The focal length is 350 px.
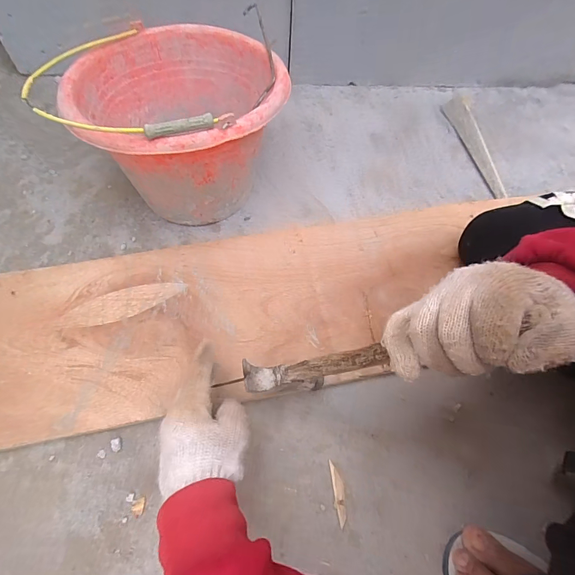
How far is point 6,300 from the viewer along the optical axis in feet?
1.528

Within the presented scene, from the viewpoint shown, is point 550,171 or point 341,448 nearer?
point 341,448

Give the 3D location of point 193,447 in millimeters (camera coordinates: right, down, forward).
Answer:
(-76, 128, 285)

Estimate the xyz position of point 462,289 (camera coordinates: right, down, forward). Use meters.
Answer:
(0.119, 0.001, 0.246)

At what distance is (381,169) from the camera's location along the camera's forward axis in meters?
0.656

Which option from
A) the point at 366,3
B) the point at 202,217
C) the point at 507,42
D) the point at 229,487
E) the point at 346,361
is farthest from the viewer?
the point at 507,42

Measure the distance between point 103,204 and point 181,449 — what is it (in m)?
0.463

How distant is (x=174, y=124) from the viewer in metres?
0.371

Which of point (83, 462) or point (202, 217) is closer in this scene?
point (83, 462)

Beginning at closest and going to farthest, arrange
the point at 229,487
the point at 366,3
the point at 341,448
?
1. the point at 229,487
2. the point at 341,448
3. the point at 366,3

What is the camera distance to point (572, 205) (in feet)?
1.405

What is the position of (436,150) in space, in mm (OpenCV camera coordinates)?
(285, -264, 686)

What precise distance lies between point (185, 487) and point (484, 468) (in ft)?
1.137

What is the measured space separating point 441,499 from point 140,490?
0.336 meters

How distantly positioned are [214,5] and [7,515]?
854mm

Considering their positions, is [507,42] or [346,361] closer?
[346,361]

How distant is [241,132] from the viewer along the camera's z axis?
1.323 ft

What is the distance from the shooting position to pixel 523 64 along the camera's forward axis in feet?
2.498

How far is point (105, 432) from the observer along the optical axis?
417 millimetres

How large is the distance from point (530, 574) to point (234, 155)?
21.67 inches

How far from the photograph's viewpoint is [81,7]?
0.661m

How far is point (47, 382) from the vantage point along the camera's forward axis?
425 millimetres

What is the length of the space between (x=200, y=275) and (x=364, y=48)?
594mm
